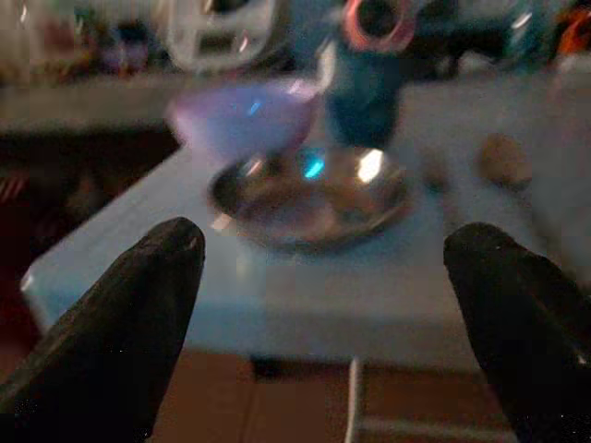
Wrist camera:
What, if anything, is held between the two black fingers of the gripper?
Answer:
The gripper is not holding anything.
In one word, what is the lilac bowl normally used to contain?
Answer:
Food
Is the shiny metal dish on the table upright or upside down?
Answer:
Upright
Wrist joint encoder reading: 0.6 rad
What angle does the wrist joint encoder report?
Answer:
0.6 rad
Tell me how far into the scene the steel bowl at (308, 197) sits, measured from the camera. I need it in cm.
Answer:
about 26.3 cm
